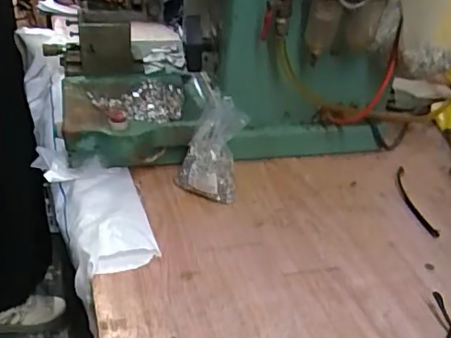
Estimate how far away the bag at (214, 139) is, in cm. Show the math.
Edges: (208, 77), (190, 192)
Physical size ≈ 13.6 cm
Apparent size = √((208 - 190)² + (192 - 77)²) = 116 px
Focal length ≈ 530 px
Distance from the camera = focal length × physical size / apparent size = 530 × 13.6 / 116 = 62.1 cm
